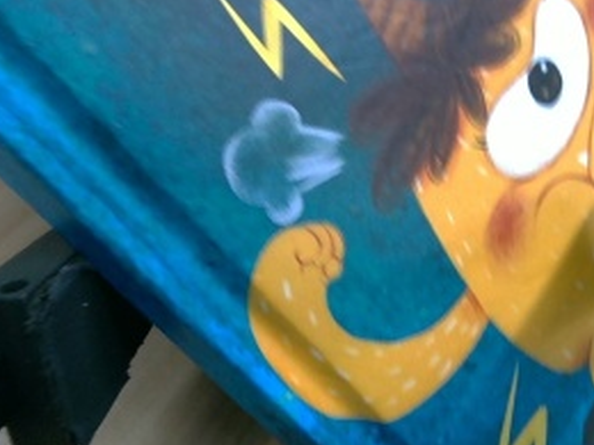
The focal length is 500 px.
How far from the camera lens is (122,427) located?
116 mm

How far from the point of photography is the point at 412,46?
8.0 cm

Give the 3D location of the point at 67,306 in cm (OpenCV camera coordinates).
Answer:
(-2.8, 1.0, 6.5)

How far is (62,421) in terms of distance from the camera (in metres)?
0.066

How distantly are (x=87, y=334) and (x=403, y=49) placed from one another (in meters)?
0.063

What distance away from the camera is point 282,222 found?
0.080 m

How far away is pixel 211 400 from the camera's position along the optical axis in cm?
12.4

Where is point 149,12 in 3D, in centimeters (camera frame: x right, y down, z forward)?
(-2.1, -3.0, 7.3)

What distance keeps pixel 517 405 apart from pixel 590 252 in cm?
3.4

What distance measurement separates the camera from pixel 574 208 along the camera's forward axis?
0.090 meters

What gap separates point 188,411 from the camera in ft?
0.398

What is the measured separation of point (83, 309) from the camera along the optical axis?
68mm

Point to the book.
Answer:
[389, 172]

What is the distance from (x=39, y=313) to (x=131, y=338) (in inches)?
0.77
